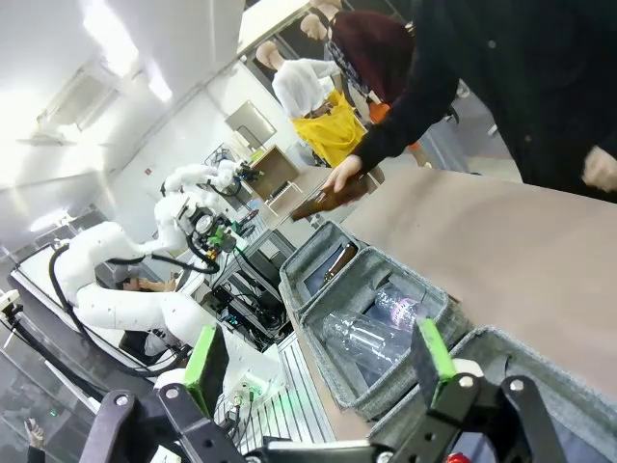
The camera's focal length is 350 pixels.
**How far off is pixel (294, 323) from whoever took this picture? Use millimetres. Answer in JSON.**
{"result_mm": 887}

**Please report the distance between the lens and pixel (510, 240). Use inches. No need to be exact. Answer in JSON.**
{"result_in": 22}

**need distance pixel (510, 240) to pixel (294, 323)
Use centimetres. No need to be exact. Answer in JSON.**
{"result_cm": 56}

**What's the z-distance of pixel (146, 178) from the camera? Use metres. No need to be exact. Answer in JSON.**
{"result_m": 5.33}

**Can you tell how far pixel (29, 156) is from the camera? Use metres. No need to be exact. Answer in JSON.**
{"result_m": 2.37}

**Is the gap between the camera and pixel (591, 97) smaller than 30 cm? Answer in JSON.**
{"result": false}

